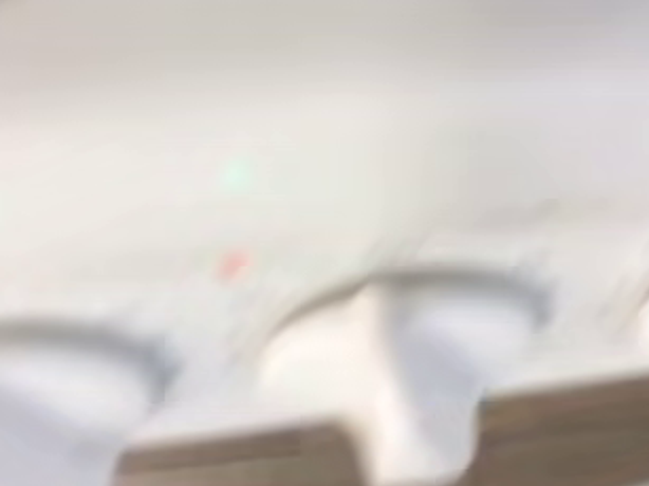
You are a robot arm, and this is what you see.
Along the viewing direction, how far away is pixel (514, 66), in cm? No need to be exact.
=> 17cm
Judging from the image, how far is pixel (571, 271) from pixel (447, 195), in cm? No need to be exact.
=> 3cm
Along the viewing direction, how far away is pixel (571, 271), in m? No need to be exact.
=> 0.21m
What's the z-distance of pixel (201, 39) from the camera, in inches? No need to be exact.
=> 7in
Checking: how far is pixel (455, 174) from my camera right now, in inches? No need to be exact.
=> 7in
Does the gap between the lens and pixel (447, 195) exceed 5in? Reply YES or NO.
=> YES
